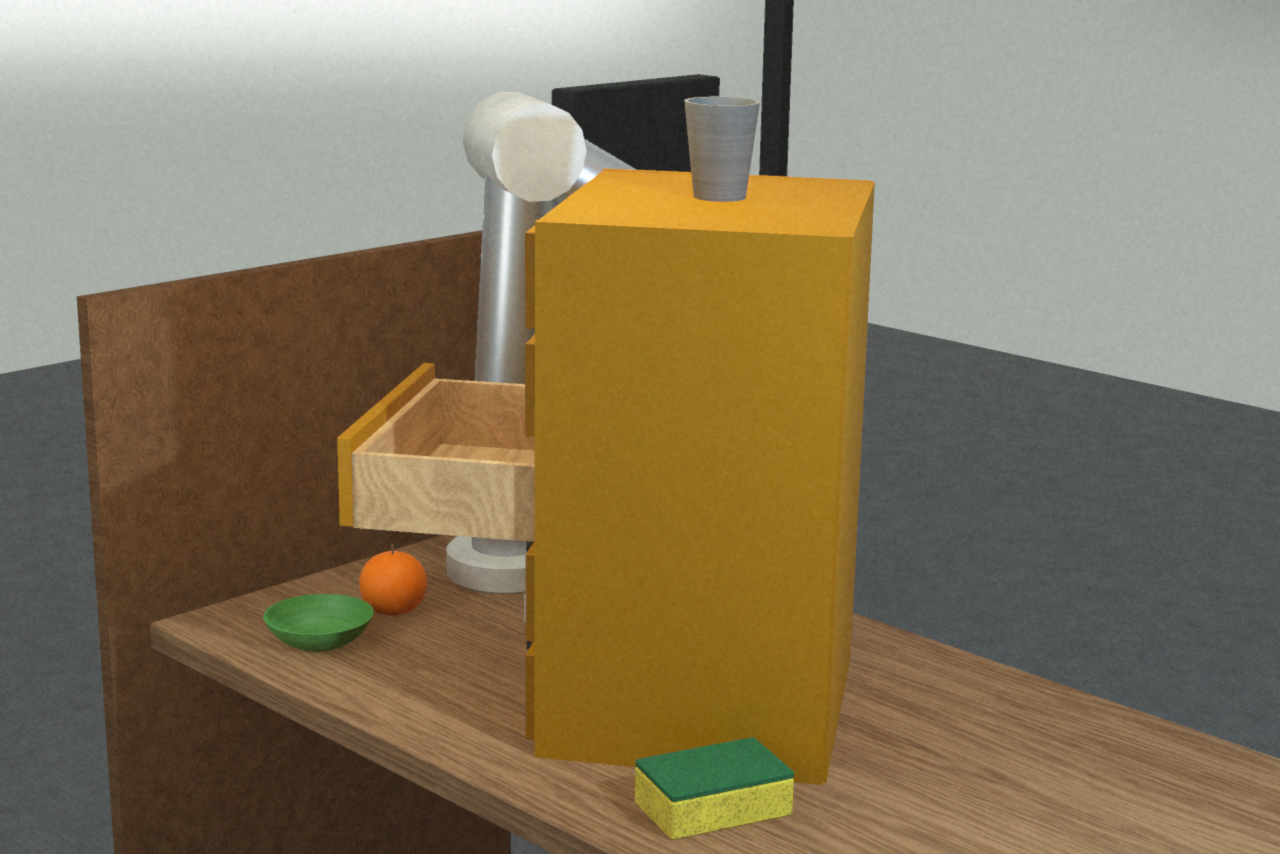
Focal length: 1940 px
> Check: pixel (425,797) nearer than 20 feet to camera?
yes
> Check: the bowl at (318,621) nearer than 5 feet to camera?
no
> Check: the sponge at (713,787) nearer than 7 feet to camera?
yes
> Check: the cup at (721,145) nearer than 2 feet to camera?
no
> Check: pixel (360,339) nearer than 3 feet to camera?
no
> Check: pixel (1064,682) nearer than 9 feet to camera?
no
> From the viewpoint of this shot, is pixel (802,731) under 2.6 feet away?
no
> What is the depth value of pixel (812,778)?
approx. 5.5 feet
